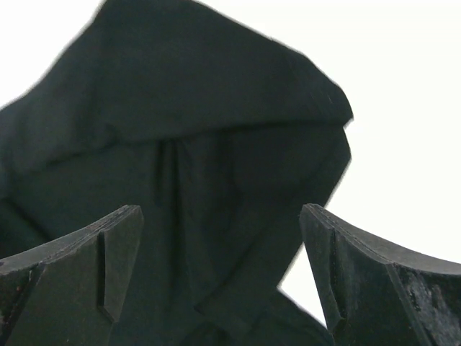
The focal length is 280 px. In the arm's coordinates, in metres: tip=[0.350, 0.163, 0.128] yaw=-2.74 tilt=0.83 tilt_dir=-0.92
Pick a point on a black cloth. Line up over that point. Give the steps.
Black cloth: pixel (173, 112)
Going straight down, the gripper lands at: (257, 187)
Gap right in the image ≈ -0.074 m
Gap up in the image ≈ 0.068 m
Image right, in the arm's axes = (cos(yaw), sin(yaw)) = (cos(-2.74), sin(-2.74)) = (-0.920, -0.391)
Image up, in the arm's axes = (-sin(yaw), cos(yaw)) = (0.391, -0.920)
Move = gap right × image right + gap up × image up = -0.074 × (-0.920, -0.391) + 0.068 × (0.391, -0.920) = (0.095, -0.034) m
Target = tip + move = (0.350, 0.163) + (0.095, -0.034) = (0.445, 0.129) m
Length of the move = √(0.095² + (-0.034)²) = 0.101 m
Lined up before moving (within 0.02 m)? 0.101 ≥ 0.02, so no
